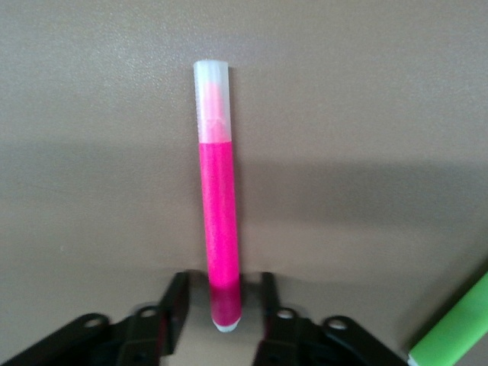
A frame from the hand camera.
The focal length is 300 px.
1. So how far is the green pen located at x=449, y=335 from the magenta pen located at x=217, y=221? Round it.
13 cm
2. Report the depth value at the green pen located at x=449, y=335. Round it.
14 cm
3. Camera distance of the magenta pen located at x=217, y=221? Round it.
14 cm
